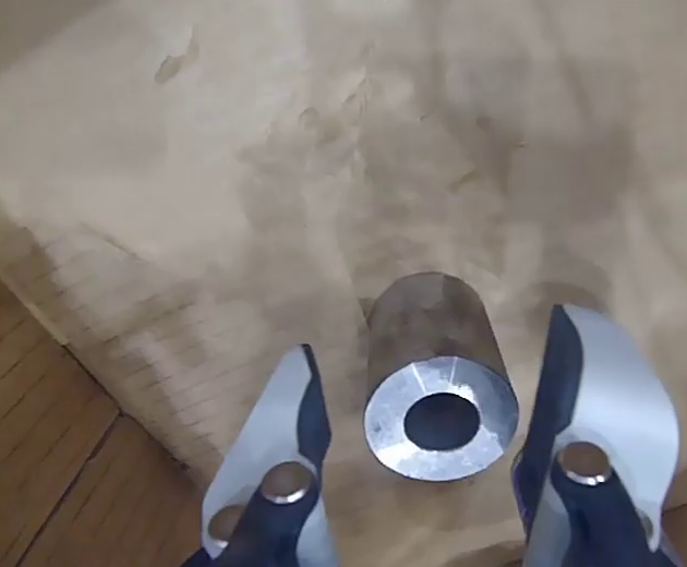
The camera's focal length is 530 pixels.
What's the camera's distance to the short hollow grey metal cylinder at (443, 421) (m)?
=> About 0.13 m from the camera.
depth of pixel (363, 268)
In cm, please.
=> Looks like 17 cm.
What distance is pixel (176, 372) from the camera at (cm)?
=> Roughly 19 cm from the viewpoint.
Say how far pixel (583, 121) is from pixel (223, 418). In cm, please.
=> About 15 cm, straight-line.
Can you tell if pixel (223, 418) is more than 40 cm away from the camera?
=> No.
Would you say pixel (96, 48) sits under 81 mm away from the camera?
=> No.
